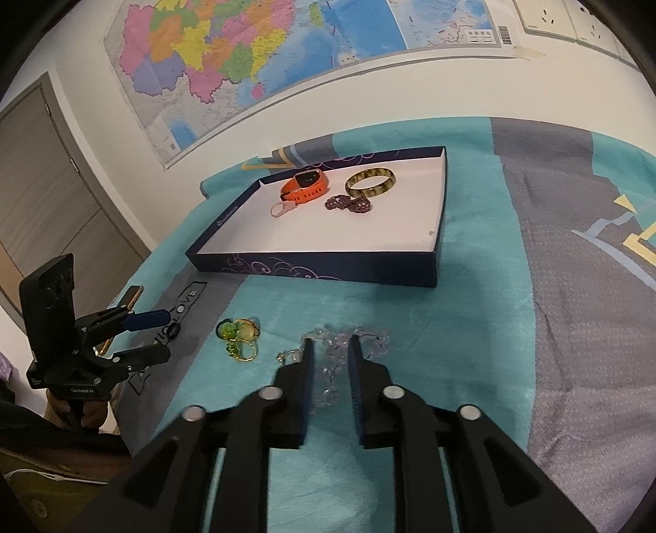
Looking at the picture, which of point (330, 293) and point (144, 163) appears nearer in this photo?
point (330, 293)

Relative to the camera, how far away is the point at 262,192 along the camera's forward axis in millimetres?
383

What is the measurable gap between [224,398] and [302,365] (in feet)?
0.353

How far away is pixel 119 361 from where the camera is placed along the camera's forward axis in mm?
143

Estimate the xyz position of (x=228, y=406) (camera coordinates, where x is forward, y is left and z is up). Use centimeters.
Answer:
(15.5, 7.3, -8.8)

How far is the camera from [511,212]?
0.563 ft

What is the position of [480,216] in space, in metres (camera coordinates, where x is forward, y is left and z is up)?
(0.185, -0.132, 0.059)

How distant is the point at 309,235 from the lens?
25.8 cm

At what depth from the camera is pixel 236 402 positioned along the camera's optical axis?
15.4 cm

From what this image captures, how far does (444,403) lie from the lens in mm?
109

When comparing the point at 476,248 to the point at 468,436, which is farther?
the point at 476,248

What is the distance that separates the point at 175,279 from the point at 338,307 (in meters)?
0.282

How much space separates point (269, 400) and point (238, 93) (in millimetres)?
531

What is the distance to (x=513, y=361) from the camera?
10.5cm

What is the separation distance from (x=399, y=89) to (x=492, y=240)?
0.897ft

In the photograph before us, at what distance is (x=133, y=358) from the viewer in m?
0.152

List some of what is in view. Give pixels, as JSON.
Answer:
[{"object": "clear bead bracelet", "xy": [344, 344]}]

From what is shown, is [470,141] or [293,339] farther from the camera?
[470,141]
